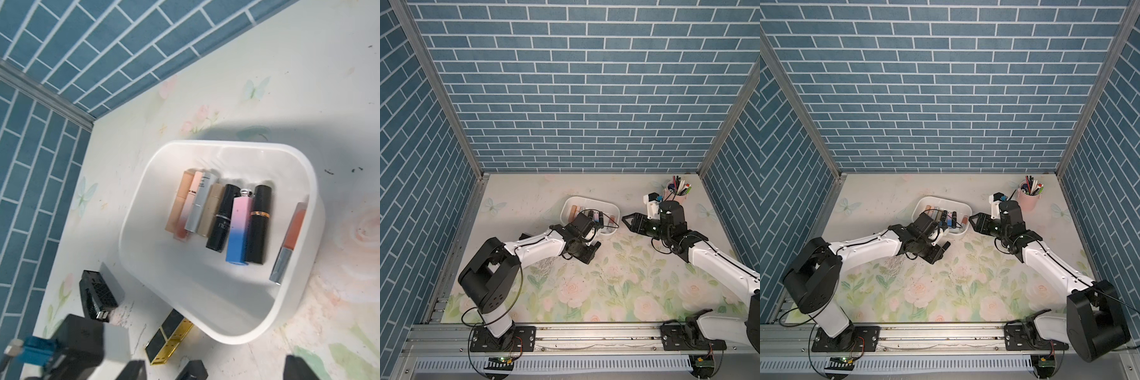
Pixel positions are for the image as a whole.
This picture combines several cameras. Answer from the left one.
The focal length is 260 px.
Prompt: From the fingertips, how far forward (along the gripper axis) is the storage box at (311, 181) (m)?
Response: 0.131 metres.

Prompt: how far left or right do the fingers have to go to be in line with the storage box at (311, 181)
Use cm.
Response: 7.9 centimetres to the right.

